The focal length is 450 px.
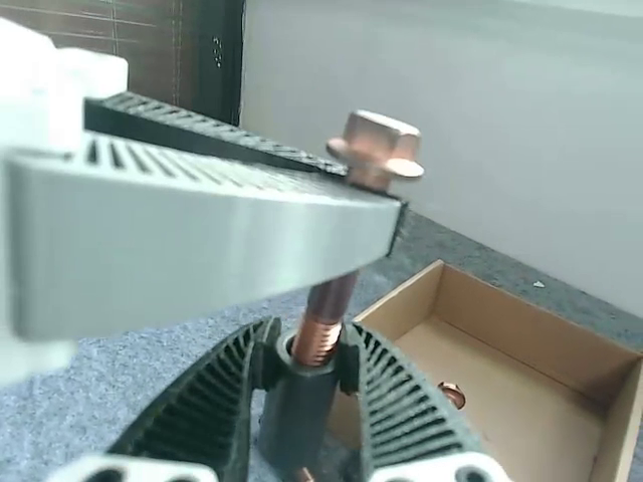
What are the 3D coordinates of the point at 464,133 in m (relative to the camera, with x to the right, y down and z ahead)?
(0.146, -0.121, 0.506)

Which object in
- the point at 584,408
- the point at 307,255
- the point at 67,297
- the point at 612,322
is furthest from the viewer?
the point at 612,322

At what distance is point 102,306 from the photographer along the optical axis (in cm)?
5.5

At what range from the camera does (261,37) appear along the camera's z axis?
0.70 meters

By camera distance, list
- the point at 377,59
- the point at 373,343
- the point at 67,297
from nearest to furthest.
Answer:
the point at 67,297, the point at 373,343, the point at 377,59

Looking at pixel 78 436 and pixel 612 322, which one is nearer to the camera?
pixel 78 436

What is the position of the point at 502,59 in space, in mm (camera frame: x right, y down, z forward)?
(170, -183, 456)

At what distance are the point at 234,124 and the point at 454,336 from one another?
59.3cm

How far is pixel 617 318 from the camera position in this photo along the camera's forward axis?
421 mm

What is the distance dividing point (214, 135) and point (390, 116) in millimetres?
499

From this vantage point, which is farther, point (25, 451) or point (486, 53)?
point (486, 53)

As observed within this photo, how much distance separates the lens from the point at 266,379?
4.51 inches

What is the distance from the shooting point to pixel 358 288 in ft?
1.34

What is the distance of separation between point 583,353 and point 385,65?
15.67 inches

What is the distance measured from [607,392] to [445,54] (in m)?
0.37

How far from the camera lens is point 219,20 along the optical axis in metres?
0.71

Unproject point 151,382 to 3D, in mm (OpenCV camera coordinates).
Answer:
(-113, 87, 283)

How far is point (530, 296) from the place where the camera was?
0.43m

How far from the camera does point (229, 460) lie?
0.08m

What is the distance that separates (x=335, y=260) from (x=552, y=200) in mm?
438

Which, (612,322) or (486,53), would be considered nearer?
(612,322)

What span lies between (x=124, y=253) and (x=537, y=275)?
48.2 cm

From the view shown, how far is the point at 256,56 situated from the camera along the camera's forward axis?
0.72 m
